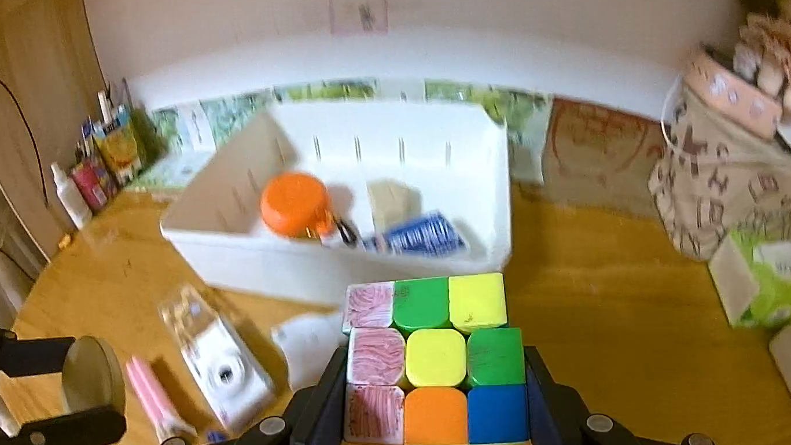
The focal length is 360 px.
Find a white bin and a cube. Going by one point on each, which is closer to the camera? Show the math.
White bin: at (247, 246), depth ≈ 24.9 cm
Cube: at (435, 363), depth ≈ 10.2 cm
Comparison: 10.2 < 24.9
Closer: cube
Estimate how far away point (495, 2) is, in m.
0.311
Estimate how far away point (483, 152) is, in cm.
42.4
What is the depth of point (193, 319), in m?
0.261
